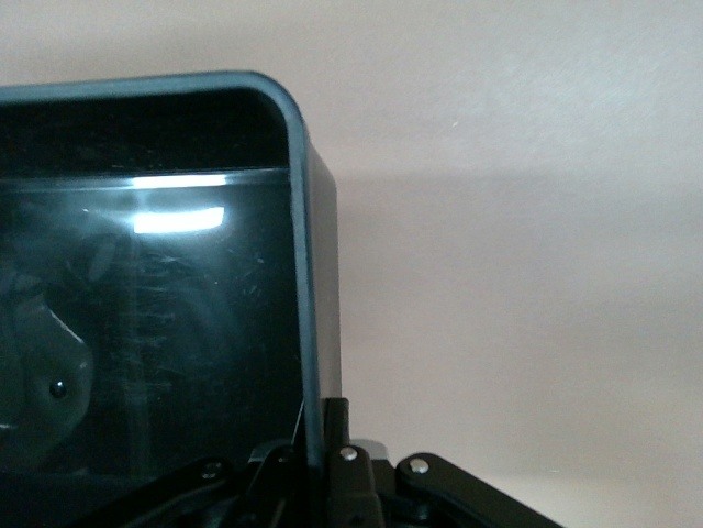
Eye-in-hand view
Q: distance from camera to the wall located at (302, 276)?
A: Approximately 10.6 cm.
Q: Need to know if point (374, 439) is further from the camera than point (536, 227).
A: Yes.
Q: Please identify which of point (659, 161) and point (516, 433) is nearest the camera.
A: Point (659, 161).
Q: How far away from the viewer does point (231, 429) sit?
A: Approximately 21.5 cm.
